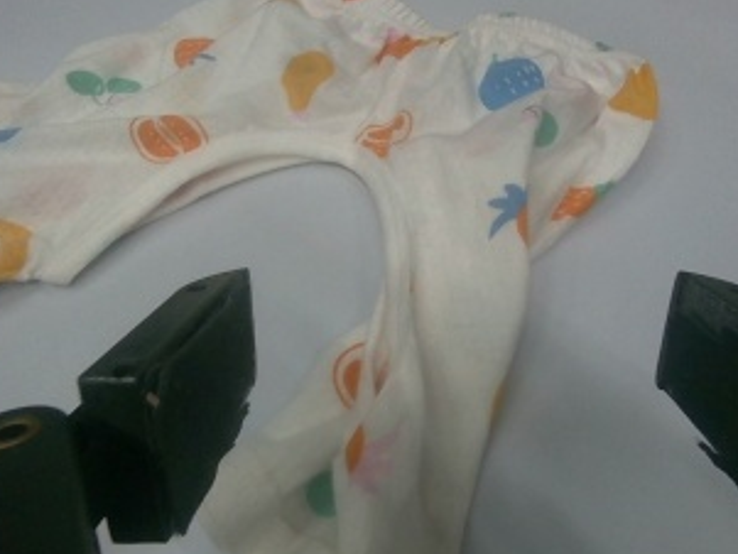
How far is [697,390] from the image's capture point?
3.15 inches

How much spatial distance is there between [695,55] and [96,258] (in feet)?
0.943

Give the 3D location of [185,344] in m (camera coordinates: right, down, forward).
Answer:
(-0.025, 0.009, 0.074)

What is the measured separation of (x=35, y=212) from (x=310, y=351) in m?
0.122

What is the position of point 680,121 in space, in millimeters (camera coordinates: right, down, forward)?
(139, -70, 228)

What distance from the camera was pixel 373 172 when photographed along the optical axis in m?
0.207

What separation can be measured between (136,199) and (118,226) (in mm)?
12

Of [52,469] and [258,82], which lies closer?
[52,469]

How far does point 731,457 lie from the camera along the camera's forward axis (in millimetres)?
74

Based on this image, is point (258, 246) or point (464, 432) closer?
point (464, 432)

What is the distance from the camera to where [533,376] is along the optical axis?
168 mm

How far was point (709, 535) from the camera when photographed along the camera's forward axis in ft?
0.458

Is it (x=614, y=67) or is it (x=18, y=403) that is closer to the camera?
(x=18, y=403)

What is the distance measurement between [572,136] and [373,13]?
0.124 metres

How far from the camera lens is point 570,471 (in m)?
0.152

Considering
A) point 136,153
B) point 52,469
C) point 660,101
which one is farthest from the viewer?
point 660,101

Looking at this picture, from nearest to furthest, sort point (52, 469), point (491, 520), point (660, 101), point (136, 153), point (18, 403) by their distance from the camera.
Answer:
point (52, 469) → point (491, 520) → point (18, 403) → point (136, 153) → point (660, 101)

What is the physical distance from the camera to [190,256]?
0.666ft

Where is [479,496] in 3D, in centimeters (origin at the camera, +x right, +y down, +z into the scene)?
(3.2, 6.2, 15.0)

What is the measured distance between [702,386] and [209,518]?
13.1cm

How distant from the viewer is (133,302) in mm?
193

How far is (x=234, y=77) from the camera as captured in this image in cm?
24.2

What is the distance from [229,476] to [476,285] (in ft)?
0.308
